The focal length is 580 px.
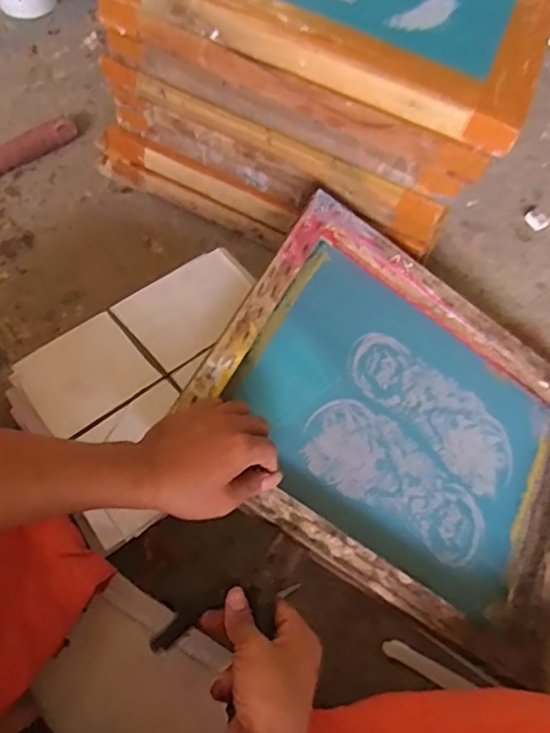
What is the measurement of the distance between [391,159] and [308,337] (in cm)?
21.4

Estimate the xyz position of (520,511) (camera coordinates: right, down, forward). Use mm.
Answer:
(286, 168, 698)

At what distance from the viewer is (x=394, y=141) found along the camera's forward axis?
61.1 cm

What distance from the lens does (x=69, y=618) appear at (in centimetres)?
51.9

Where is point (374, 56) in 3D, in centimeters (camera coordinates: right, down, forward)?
(10.0, -31.4, 57.9)

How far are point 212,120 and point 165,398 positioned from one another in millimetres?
346

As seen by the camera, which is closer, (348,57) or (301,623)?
(301,623)

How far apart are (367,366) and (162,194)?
401 millimetres

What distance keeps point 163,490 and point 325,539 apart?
180 millimetres

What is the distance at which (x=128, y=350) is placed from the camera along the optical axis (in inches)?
24.14

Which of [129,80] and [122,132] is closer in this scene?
[129,80]

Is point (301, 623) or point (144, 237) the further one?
point (144, 237)

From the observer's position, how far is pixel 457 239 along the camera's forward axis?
867 mm

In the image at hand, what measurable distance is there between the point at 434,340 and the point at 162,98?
0.444 metres

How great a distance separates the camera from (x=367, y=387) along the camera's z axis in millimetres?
661

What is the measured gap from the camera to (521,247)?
2.890ft

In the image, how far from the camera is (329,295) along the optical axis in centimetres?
67.7

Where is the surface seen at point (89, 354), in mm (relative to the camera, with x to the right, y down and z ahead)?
(-194, -13, 605)

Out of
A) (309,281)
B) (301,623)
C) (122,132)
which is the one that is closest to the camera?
(301,623)

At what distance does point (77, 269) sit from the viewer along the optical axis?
0.795m

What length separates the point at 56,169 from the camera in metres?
0.861

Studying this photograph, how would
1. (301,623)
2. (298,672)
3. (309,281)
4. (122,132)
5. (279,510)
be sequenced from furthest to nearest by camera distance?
(122,132) → (309,281) → (279,510) → (301,623) → (298,672)

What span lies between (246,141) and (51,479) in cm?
47.4
